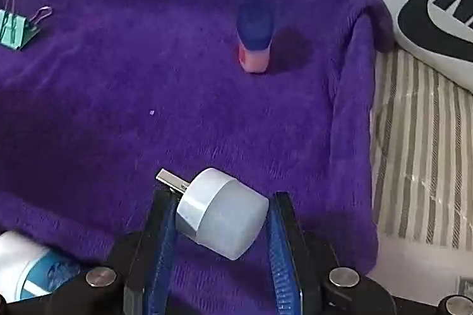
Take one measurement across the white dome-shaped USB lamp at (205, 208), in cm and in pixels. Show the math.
Actual size ≈ 2.2 cm
Endpoints: (190, 238), (224, 173)
Apparent size = √((224 - 190)² + (238 - 173)²) = 73 px
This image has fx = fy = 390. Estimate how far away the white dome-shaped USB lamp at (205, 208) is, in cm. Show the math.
Distance from the camera = focal length · actual size / apparent size = 390 · 2.2 / 73 = 11.8 cm
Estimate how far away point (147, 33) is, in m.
0.279
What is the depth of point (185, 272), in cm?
13.6
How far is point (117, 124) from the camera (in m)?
0.226
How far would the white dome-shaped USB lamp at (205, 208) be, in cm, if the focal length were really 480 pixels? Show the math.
Distance from the camera = focal length · actual size / apparent size = 480 · 2.2 / 73 = 14.5 cm
